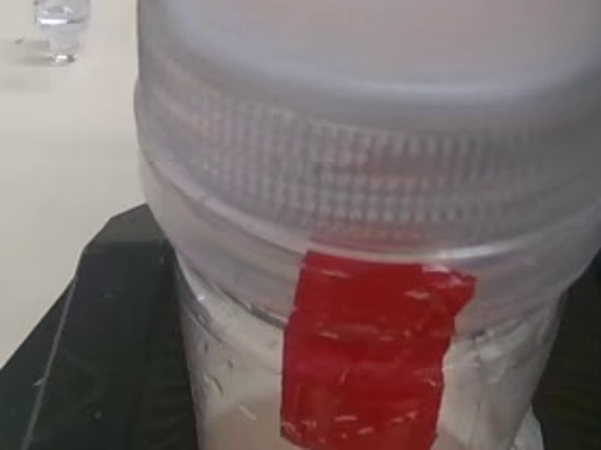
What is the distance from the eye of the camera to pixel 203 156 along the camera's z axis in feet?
0.183

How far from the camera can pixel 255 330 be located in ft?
0.206

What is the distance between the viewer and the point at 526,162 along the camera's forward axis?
0.052 meters

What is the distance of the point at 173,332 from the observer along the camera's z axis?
0.070m

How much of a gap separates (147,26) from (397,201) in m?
0.021

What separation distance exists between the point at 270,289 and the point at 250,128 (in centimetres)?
1.2

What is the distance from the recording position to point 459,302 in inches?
2.23

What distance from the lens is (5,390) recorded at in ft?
0.207

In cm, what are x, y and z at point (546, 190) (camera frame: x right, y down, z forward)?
(1.5, -0.2, 5.4)

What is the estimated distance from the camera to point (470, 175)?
0.052 m

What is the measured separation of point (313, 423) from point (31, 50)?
396 mm

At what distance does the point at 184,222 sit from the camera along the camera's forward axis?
6.0 cm

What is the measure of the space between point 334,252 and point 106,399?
19 millimetres

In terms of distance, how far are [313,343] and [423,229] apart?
0.012 metres

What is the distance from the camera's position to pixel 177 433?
2.70 inches

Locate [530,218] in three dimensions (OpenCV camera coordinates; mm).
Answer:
(15, 0, 55)

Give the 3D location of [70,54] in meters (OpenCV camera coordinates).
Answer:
(-0.117, -0.086, 0.421)
